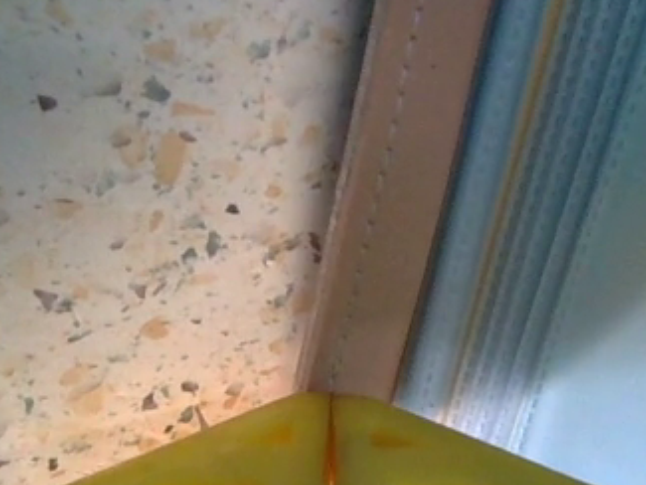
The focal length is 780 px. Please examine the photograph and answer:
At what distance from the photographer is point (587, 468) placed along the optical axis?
0.372 ft

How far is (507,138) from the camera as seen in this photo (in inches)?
3.27

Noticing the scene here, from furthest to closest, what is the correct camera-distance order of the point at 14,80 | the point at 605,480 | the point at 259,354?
the point at 605,480
the point at 259,354
the point at 14,80

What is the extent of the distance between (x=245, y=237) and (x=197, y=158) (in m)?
0.01

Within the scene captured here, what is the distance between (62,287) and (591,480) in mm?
80

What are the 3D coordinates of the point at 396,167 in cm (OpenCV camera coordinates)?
(0.8, -0.8, 8.2)

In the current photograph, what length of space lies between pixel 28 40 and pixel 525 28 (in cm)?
4.8

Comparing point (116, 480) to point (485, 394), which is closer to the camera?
point (116, 480)

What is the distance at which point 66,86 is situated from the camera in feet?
0.23

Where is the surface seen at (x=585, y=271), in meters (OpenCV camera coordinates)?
(0.031, 0.003, 0.094)

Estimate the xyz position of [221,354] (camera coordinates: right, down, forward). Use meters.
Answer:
(-0.012, 0.013, 0.091)

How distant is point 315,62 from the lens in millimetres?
79

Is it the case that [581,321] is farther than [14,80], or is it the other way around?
[581,321]

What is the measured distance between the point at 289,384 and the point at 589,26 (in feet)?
0.18

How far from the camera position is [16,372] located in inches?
3.20

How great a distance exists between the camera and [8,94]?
0.221ft

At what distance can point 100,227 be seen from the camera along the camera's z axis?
0.08 m

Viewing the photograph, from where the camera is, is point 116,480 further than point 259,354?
No

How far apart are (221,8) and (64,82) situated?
0.02 metres

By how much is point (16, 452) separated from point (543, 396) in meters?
0.06

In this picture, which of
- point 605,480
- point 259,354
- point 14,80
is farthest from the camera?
point 605,480

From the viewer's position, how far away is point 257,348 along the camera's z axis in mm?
93

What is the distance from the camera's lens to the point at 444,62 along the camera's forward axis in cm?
7.8
